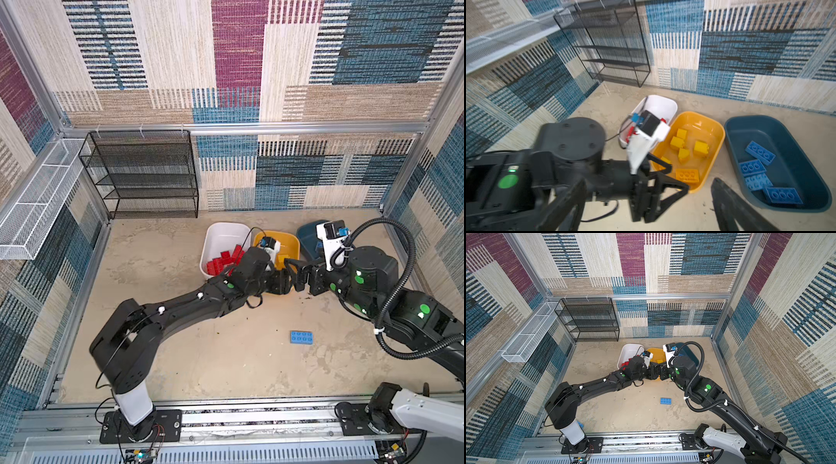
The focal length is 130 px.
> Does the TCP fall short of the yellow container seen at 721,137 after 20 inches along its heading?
Nope
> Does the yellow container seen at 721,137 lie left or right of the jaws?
Right
